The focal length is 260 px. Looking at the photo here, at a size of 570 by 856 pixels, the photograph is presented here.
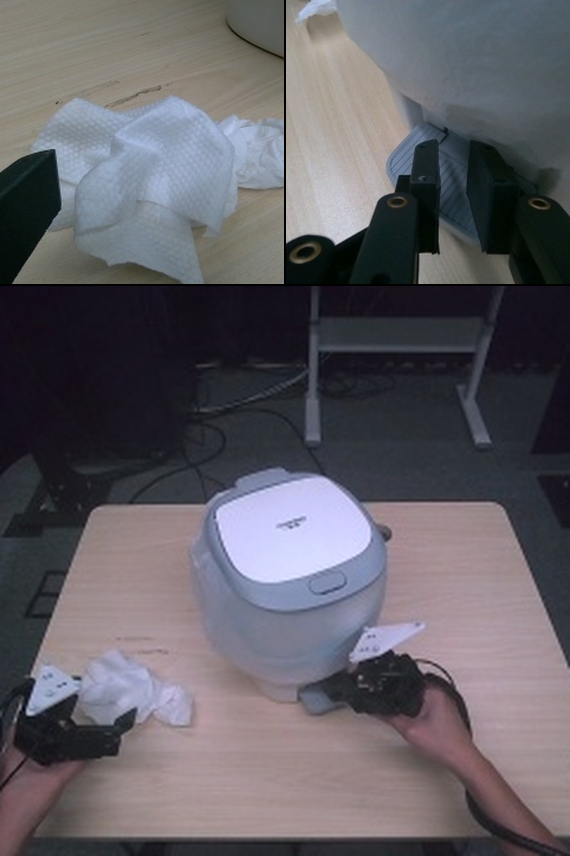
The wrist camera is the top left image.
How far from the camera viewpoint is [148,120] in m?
0.14

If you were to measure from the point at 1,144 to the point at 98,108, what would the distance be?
0.09 metres

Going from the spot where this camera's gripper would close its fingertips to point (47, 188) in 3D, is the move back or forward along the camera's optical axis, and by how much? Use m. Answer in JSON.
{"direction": "back", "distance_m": 0.028}

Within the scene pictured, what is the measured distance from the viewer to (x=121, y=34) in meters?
0.27

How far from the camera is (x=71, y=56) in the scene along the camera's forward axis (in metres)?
0.26

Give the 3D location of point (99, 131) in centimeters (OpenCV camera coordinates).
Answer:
(-2.6, -0.6, 16.5)

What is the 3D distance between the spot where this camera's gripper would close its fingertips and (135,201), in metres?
0.04

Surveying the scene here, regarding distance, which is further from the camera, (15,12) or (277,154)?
(15,12)

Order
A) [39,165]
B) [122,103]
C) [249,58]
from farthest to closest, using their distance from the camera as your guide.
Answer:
[249,58], [122,103], [39,165]

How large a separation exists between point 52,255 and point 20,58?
0.20m

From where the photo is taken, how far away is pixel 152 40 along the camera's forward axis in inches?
10.36

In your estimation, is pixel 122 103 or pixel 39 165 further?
pixel 122 103

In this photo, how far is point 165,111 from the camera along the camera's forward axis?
14.1 centimetres

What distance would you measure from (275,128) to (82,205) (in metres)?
0.14

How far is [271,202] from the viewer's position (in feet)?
0.51

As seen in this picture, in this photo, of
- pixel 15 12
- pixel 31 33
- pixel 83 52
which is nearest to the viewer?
pixel 83 52

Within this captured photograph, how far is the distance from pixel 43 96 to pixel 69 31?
0.10 meters

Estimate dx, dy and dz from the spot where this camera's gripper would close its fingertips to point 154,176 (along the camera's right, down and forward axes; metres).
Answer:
(-0.009, 0.013, 0.036)

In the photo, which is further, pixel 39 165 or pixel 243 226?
pixel 243 226

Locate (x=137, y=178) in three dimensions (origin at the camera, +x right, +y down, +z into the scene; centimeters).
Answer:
(-0.2, 1.9, 13.7)

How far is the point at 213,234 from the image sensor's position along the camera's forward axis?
4.99 inches

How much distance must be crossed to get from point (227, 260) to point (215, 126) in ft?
0.25

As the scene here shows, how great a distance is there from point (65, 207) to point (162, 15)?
0.778ft

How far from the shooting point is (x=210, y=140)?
0.454 feet

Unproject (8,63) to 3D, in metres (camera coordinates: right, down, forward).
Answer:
(-0.129, -0.077, 0.257)

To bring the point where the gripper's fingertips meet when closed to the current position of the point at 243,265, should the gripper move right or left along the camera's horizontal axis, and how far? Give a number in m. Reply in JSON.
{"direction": "right", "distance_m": 0.039}

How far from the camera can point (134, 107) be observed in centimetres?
21.0
